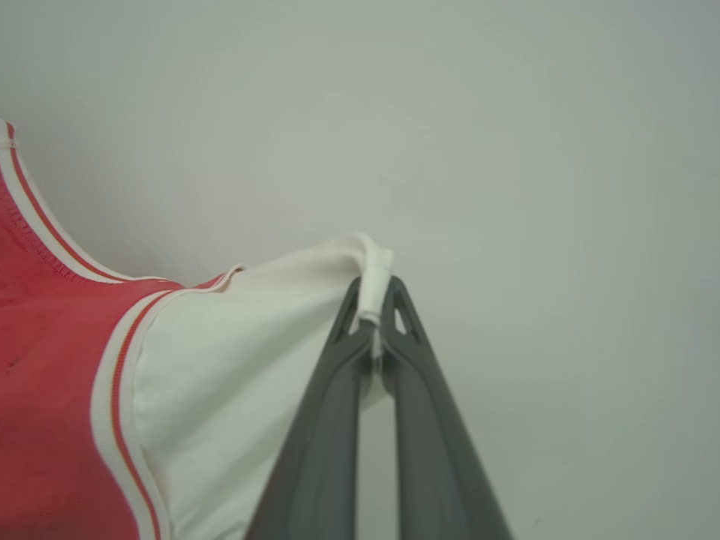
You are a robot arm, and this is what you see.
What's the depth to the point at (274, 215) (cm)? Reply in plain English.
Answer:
Relative to the camera, the point at (274, 215) sits at a depth of 32.4 cm.
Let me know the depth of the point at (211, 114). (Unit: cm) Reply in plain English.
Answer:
In this image, the depth of the point at (211, 114) is roughly 30.6 cm.
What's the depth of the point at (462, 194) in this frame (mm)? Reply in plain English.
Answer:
The z-distance from the camera to the point at (462, 194) is 303 mm.
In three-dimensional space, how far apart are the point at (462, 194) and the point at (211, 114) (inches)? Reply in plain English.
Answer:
Straight-line distance, the point at (462, 194) to the point at (211, 114): 8.6 in.
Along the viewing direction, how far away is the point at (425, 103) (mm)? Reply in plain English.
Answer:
Measured from the camera, the point at (425, 103) is 287 mm away.
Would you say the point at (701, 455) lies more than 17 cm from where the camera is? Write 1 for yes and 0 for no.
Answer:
1
